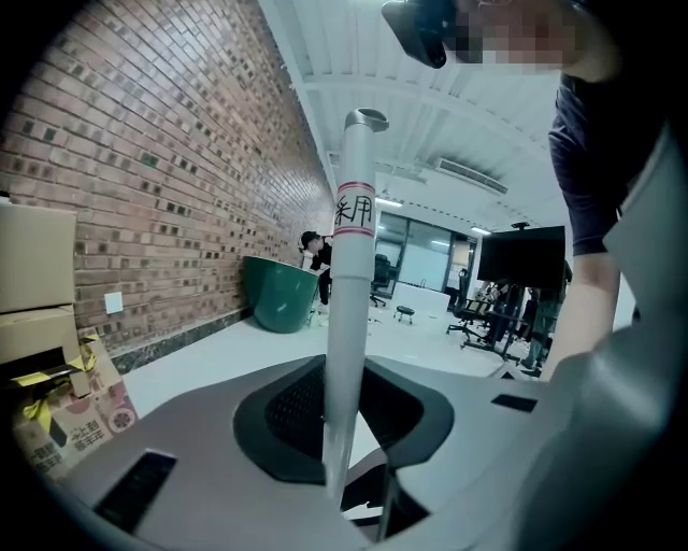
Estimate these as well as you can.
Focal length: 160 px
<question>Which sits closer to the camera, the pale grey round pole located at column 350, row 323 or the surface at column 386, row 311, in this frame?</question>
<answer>The pale grey round pole located at column 350, row 323.</answer>
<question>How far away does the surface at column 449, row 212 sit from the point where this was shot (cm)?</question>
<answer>The surface at column 449, row 212 sits about 402.7 centimetres away.</answer>
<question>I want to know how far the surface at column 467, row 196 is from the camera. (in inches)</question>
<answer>Looks like 116.9 inches.</answer>
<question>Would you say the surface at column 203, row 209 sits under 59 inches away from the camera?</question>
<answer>yes</answer>
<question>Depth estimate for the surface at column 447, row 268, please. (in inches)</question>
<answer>It's about 185.3 inches away.</answer>
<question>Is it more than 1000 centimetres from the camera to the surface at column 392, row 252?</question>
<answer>no</answer>
